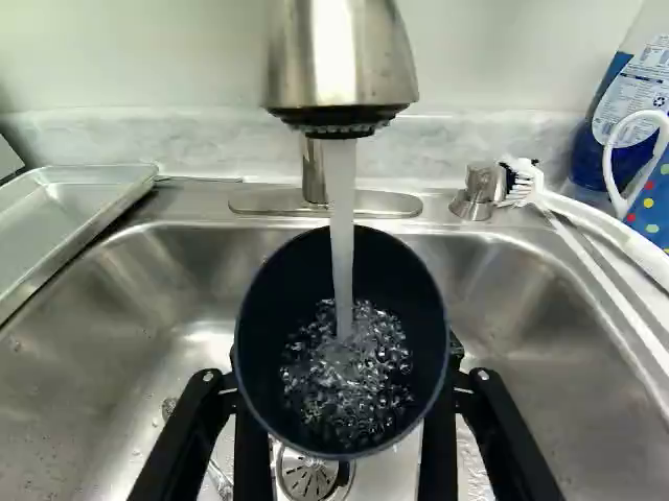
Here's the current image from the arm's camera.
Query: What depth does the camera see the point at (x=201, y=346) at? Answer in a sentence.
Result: It's about 39.0 cm away.
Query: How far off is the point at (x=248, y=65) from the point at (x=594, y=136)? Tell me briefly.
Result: Somewhere around 44.1 cm.
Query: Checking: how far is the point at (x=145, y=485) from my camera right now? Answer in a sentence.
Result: It's roughly 7.7 cm from the lens.
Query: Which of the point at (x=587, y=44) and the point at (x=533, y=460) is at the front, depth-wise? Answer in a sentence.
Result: The point at (x=533, y=460) is closest.
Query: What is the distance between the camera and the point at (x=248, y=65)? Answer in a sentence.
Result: I'd estimate 32.4 cm.
